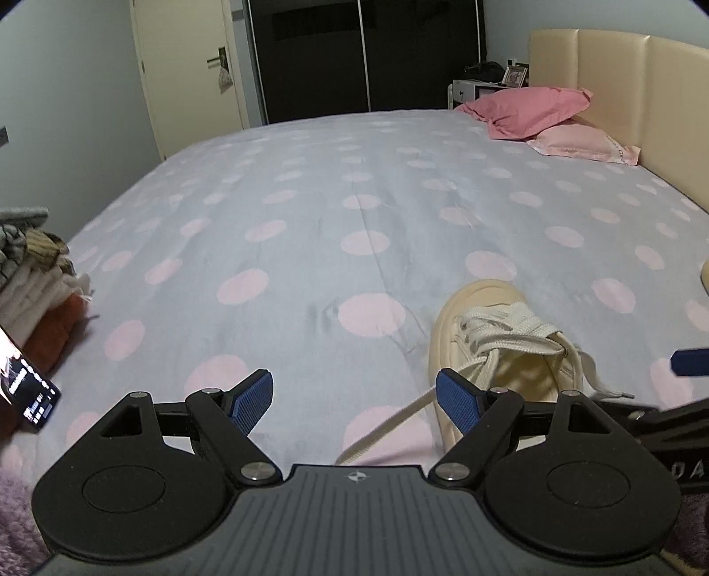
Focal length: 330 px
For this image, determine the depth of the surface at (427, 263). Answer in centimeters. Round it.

44 cm

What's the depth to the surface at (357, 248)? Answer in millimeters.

477 mm

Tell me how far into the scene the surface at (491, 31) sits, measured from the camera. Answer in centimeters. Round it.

172 cm

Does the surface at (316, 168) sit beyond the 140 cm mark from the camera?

no

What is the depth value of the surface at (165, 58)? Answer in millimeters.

1807 mm

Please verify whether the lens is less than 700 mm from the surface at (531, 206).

yes

